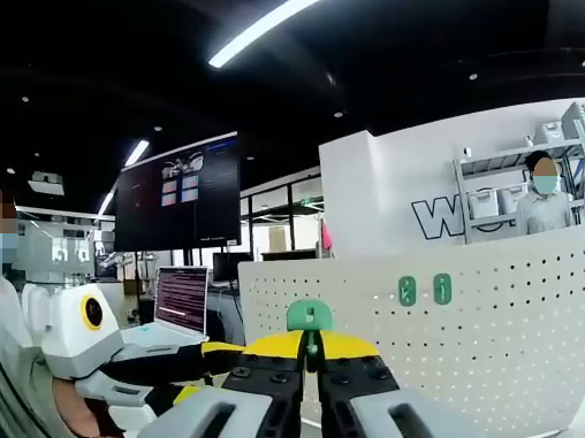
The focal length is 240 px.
What's the depth of the point at column 496, row 179 in this frame? Answer: 192.4cm.
Find the depth of the point at column 290, row 201. Answer: 432.3cm.
What is the depth value of the point at column 334, row 396? Answer: 5.5cm.
Estimate how far the point at column 334, row 396 lies from the point at column 290, row 201 in the physical scene. Answer: 428.3cm.
Ranking the point at column 164, row 338 and the point at column 349, row 204 by distance from the camera, which comes out farther? Answer: The point at column 349, row 204.
How far from the camera would you say the point at column 124, row 354 is? Answer: 14.4cm.
From where this photo was taken, how far away is the point at column 271, row 381? Answer: 6.4cm.
